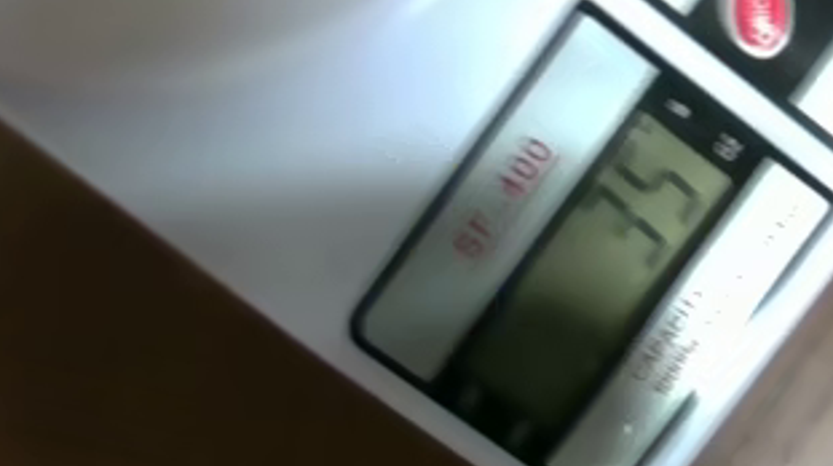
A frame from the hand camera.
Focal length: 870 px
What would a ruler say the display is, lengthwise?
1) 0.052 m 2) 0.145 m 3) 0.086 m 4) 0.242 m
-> 1) 0.052 m
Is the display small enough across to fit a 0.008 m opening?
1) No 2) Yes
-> 1) No
